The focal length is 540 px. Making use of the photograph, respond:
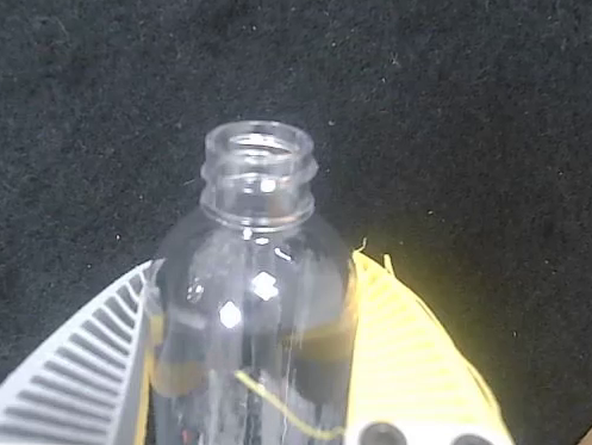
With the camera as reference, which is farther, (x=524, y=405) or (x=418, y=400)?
(x=524, y=405)

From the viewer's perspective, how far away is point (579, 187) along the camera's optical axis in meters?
0.183

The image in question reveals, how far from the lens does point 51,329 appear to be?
153 millimetres

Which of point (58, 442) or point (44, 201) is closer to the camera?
point (58, 442)

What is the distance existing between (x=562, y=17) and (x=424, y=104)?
0.052 metres

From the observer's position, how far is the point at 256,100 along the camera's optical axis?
158mm

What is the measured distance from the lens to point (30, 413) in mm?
81

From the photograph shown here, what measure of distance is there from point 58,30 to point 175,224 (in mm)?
63

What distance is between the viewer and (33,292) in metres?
0.150

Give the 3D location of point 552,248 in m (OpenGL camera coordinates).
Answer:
(0.082, -0.008, -0.183)

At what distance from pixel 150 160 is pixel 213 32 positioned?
0.041 m

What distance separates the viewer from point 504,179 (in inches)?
6.96

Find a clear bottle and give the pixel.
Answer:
(253, 278)

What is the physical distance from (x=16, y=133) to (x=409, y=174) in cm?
11.6

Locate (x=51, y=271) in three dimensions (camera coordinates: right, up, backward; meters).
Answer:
(-0.070, -0.014, -0.151)

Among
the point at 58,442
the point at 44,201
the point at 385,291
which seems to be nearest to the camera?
the point at 58,442

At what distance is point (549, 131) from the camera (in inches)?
7.02

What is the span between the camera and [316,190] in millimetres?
164
